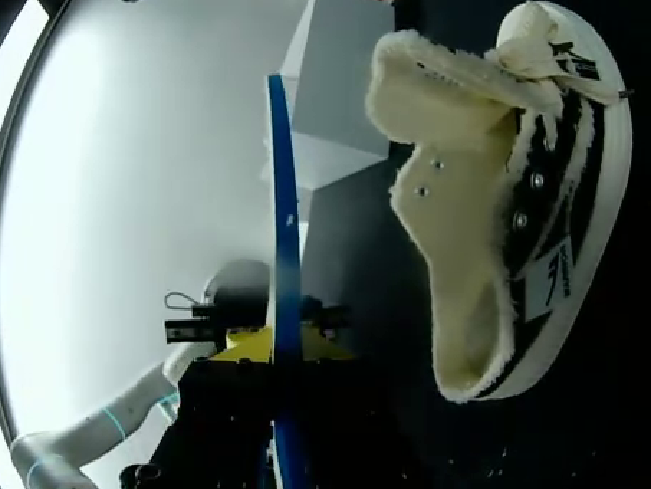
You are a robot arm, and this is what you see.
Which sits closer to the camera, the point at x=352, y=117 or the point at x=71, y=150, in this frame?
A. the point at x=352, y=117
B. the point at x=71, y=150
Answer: A
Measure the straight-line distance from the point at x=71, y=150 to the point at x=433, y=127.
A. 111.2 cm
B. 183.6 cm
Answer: B
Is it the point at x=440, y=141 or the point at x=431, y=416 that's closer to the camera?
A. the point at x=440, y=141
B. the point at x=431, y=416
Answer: A
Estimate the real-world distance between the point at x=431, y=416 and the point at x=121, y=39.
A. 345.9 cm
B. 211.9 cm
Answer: B
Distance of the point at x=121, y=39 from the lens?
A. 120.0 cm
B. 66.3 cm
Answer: A
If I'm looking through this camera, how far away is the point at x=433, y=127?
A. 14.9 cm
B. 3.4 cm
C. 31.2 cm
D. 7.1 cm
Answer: A
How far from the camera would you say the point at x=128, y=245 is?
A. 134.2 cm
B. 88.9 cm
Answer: A
